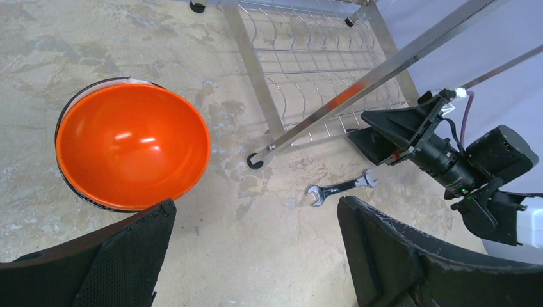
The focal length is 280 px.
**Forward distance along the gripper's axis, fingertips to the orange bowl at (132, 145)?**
3.5 inches in the pointing direction.

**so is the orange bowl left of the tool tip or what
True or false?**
true

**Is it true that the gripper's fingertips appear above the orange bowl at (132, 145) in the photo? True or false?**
False.

